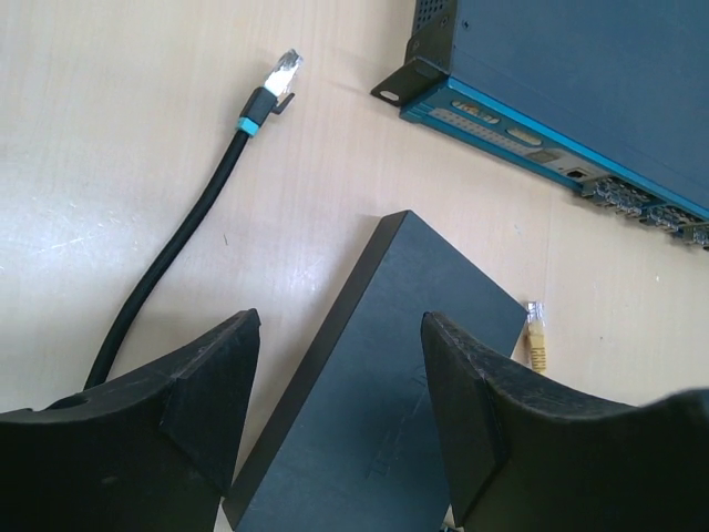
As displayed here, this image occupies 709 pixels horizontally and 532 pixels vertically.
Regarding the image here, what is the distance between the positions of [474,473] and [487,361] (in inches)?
0.92

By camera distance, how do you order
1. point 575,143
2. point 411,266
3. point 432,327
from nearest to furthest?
point 432,327
point 411,266
point 575,143

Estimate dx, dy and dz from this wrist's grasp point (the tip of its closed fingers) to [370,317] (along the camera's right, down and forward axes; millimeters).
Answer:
(12, 4, 47)

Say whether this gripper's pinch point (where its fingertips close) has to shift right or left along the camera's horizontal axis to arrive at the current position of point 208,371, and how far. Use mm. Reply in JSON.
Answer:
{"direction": "left", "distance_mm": 30}

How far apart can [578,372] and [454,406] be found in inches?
9.36

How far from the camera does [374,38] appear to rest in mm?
232

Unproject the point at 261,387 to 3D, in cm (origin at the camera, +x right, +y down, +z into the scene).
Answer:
(-4.3, 5.2, 19.7)

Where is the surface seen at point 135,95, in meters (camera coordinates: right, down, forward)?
(-0.091, -0.072, 0.176)

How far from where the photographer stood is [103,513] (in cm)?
6.5

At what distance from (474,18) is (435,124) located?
0.054m

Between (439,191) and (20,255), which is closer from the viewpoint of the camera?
(20,255)

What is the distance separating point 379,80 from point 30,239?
0.178 m

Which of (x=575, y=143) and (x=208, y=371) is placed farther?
(x=575, y=143)

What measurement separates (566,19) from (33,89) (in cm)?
26.5

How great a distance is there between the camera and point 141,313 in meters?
0.175

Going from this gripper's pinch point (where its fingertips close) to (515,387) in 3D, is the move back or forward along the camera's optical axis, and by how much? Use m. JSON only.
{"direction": "back", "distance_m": 0.069}

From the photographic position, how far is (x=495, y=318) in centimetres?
23.3

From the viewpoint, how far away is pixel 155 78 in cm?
18.0

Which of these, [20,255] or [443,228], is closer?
[20,255]

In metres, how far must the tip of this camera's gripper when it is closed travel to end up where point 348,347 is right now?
0.045

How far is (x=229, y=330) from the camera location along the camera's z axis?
12.2 centimetres

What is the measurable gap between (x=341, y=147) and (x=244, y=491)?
0.164 m

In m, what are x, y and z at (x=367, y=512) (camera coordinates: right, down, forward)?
(0.004, 0.108, 0.193)

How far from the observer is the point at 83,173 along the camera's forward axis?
0.547 feet

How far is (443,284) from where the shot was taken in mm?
217

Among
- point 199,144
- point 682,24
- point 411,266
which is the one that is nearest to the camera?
point 199,144

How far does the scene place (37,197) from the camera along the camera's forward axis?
0.160 meters
